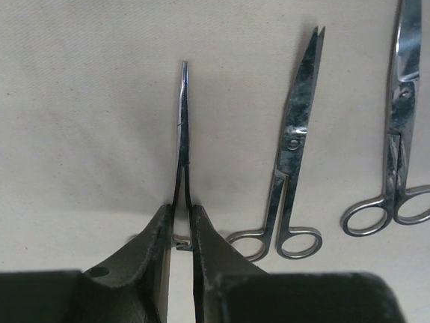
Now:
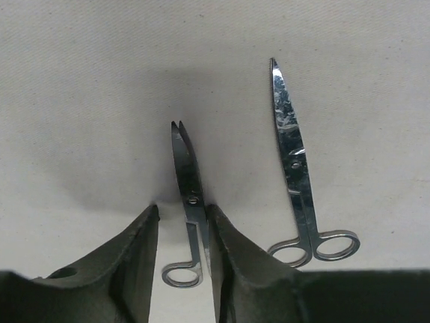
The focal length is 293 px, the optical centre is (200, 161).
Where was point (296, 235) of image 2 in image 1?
[379, 192]
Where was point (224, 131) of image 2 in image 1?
[336, 51]
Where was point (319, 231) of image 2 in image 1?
[406, 185]
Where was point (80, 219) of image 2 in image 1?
[146, 176]
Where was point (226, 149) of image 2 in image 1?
[332, 76]
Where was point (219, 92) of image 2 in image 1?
out of view
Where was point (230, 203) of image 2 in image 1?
[320, 150]
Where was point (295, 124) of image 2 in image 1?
[418, 38]
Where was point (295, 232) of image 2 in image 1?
[379, 189]
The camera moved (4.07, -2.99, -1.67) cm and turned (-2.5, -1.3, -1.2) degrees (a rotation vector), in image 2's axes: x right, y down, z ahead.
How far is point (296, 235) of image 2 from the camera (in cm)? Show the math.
Same point in image 1: (379, 192)
Lens distortion: small
With the camera's turn undone = (379, 192) rotated by (2.5, 1.3, 1.2) degrees = (387, 183)
Shift in x = 387 − 296 = 91 px
Pixels from centre = 387 − 200 = 187 px
Depth = (focal length × move right − pixels from centre × move ahead) ÷ shift = (293 × 4.07 − 187 × (-1.67)) ÷ 91 = (1192.51 − (-312.29)) ÷ 91 = 1504.8 ÷ 91 = 16.5 cm
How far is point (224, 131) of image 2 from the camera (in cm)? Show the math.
Same point in image 1: (336, 51)
Lens distortion: small
With the camera's turn undone = (336, 51) rotated by (2.5, 1.3, 1.2) degrees = (349, 38)
Shift in x = 349 − 224 = 125 px
Pixels from centre = 349 − 200 = 149 px
Depth = (focal length × move right − pixels from centre × move ahead) ÷ shift = (293 × 4.07 − 149 × (-1.67)) ÷ 125 = (1192.51 − (-248.83)) ÷ 125 = 1441.34 ÷ 125 = 11.5 cm
